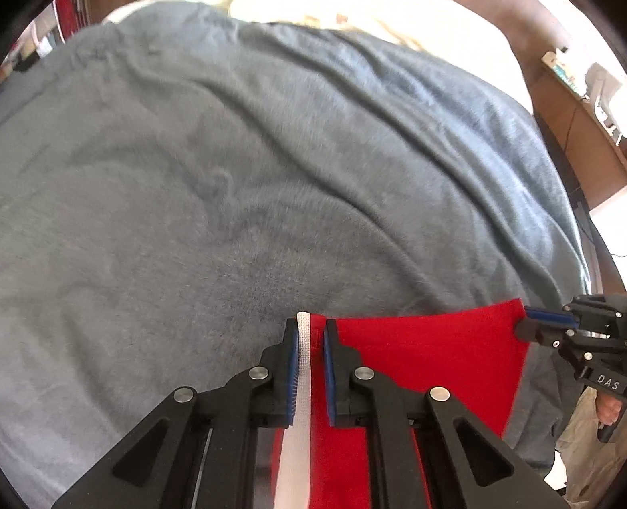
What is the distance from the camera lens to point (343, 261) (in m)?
0.175

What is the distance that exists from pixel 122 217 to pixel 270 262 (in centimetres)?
12.8

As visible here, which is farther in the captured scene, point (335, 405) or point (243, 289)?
point (243, 289)

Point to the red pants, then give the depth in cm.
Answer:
(425,352), 13.8 cm

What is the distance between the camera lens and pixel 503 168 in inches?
9.63

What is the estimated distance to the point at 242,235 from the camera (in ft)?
0.554

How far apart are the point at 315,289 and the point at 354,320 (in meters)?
0.037

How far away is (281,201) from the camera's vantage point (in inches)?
7.16

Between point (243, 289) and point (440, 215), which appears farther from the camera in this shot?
point (440, 215)

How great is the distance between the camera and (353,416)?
6.2cm

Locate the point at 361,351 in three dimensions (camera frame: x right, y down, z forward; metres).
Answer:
(0.028, 0.055, 0.132)

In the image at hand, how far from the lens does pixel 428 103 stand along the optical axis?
0.894 feet

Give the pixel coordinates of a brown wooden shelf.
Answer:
(573,124)

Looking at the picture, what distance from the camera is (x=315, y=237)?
0.177 metres

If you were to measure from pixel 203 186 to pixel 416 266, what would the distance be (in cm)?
17.7

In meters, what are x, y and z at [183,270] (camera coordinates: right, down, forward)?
(-0.088, 0.010, 0.151)

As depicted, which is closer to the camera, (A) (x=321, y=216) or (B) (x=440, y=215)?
(A) (x=321, y=216)

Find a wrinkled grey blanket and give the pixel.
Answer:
(241,185)

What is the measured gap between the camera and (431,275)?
182 millimetres

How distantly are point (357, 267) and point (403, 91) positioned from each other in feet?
0.897
